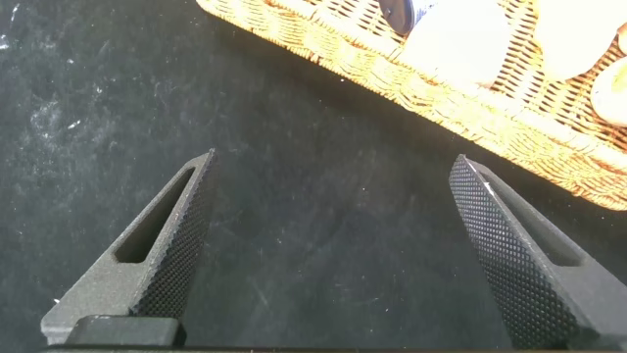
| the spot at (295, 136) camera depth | 0.256 metres. |
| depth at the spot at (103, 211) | 0.258 metres. |
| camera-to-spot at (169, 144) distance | 0.262 metres. |
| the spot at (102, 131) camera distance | 0.266 metres. |
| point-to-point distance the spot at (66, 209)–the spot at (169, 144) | 0.101 metres. |
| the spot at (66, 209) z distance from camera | 0.260 metres. |
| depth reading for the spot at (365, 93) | 0.258 metres. |
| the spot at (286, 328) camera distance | 0.238 metres. |
